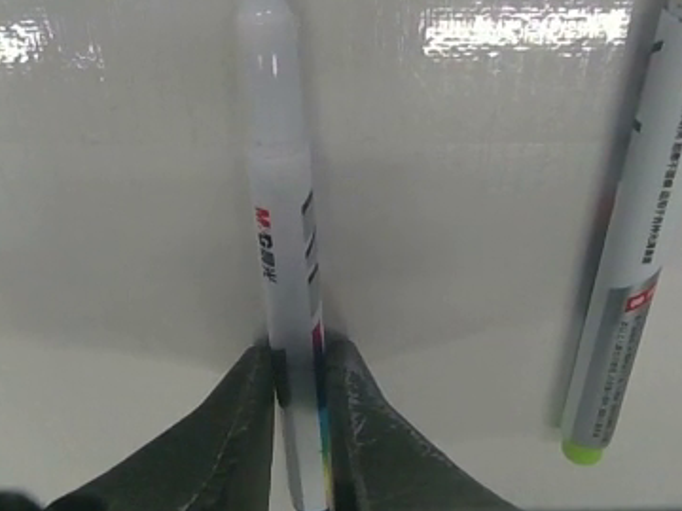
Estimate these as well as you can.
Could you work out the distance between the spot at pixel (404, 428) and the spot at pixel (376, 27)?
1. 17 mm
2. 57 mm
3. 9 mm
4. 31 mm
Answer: 2
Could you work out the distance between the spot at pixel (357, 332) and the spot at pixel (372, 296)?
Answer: 10 mm
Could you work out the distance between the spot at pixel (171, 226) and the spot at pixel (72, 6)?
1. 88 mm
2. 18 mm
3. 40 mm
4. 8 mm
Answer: 3
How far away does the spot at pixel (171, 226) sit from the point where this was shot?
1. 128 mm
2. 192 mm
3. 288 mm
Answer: 1
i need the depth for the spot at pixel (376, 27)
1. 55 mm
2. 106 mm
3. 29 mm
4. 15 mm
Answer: 2
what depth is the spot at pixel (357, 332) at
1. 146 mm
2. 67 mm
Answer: 1
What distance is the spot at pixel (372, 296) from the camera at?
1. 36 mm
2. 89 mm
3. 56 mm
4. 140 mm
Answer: 4
